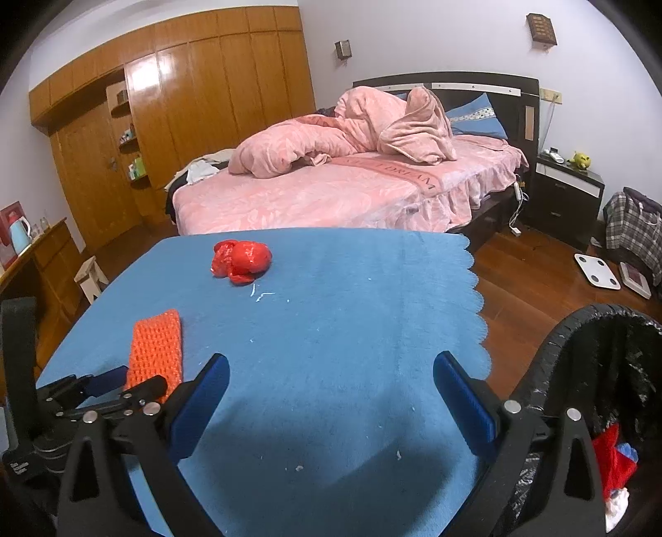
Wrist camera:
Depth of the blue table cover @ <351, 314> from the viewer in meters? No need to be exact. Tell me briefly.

Depth: 0.2 m.

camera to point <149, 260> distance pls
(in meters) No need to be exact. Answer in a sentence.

It's roughly 0.4 m from the lens.

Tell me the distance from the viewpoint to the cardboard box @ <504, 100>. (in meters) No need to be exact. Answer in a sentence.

I don't see any cardboard box in this image.

